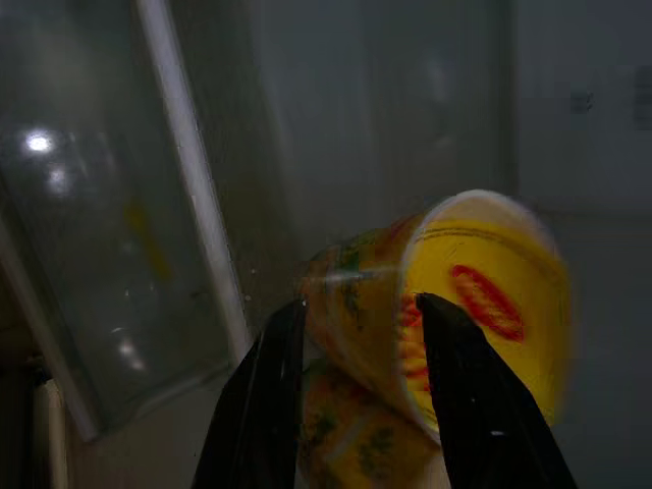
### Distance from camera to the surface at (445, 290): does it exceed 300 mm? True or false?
False

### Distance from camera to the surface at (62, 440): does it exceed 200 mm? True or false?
True

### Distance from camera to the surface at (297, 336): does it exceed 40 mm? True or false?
True

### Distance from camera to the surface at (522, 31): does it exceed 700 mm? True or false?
False

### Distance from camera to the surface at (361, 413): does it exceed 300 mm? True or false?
False

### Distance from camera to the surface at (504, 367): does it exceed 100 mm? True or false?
False

